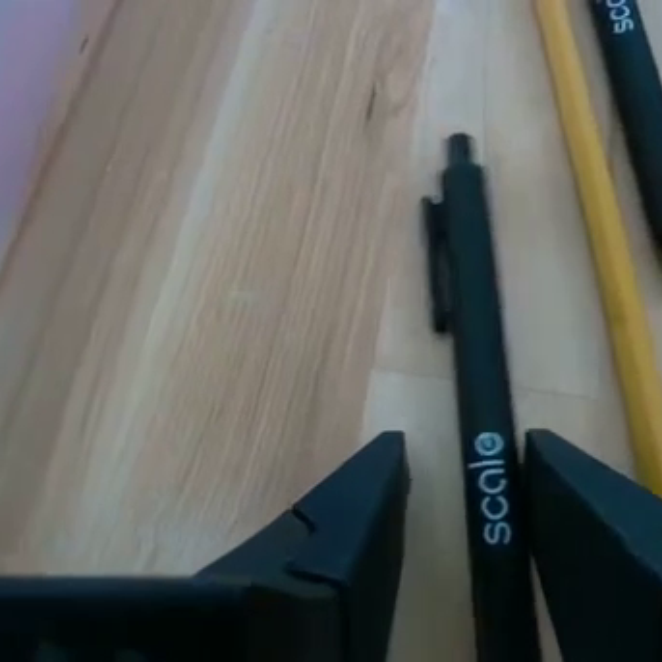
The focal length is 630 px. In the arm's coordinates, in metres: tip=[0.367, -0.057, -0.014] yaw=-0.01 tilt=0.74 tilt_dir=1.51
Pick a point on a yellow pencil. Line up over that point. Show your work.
Yellow pencil: at (651, 433)
Going straight down, the gripper lands at: (467, 464)
Offset right in the image ≈ 0.029 m
Offset up in the image ≈ 0.003 m
Image right, in the arm's axes = (cos(yaw), sin(yaw)) = (cos(-0.01), sin(-0.01)) = (1.000, -0.010)
Image up, in the arm's axes = (-sin(yaw), cos(yaw)) = (0.010, 1.000)
Move = offset right × image right + offset up × image up = 0.029 × (1.000, -0.010) + 0.003 × (0.010, 1.000) = (0.029, 0.003) m
Goal = tip + move = (0.367, -0.057) + (0.029, 0.003) = (0.396, -0.054) m
Length of the move = √(0.029² + 0.003²) = 0.029 m
Lined up to begin with (within 0.02 m)? 0.029 ≥ 0.02, so no
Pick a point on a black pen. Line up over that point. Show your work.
Black pen: at (657, 151)
Going straight down, the gripper lands at: (467, 464)
Offset right in the image ≈ 0.036 m
Offset up in the image ≈ 0.056 m
Image right, in the arm's axes = (cos(yaw), sin(yaw)) = (cos(-0.01), sin(-0.01)) = (1.000, -0.010)
Image up, in the arm's axes = (-sin(yaw), cos(yaw)) = (0.010, 1.000)
Move = offset right × image right + offset up × image up = 0.036 × (1.000, -0.010) + 0.056 × (0.010, 1.000) = (0.037, 0.056) m
Goal = tip + move = (0.367, -0.057) + (0.037, 0.056) = (0.404, -0.001) m
Length of the move = √(0.037² + 0.056²) = 0.067 m
Lined up to begin with (within 0.02 m)? 0.067 ≥ 0.02, so no
